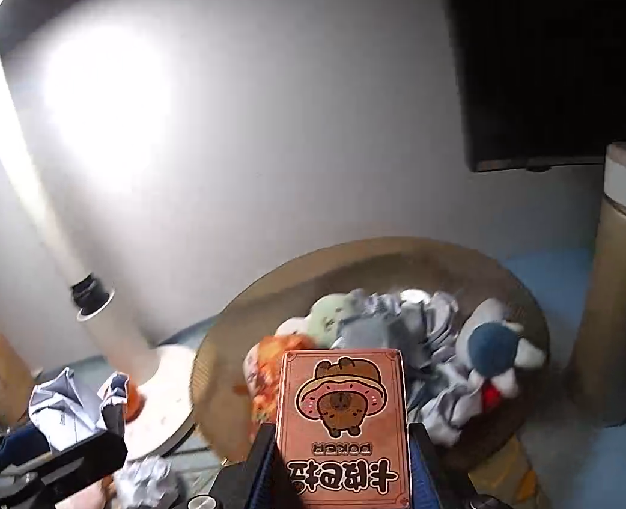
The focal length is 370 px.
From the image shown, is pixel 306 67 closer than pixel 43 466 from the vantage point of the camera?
No

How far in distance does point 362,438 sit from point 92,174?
369 millimetres

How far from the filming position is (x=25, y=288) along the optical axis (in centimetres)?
38.0

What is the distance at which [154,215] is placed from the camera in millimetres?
362

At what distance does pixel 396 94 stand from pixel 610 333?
27.0cm

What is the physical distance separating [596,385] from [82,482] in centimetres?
30.8

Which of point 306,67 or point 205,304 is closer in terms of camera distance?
point 306,67

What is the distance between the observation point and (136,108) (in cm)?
31.2

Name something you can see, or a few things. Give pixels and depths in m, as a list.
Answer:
- bowl [507, 286]: 0.271 m
- card box [343, 429]: 0.102 m

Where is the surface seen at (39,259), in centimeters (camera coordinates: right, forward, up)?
(-33.4, 36.7, 1.5)

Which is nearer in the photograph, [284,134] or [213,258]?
[284,134]

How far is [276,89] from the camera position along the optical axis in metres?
0.319

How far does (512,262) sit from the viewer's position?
407 mm

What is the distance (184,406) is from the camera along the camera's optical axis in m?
0.312

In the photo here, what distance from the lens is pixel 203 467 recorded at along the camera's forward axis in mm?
265

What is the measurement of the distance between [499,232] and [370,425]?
36.1 centimetres

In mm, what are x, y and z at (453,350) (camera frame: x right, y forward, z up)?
(103, 251, -67)

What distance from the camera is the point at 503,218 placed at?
1.267 ft
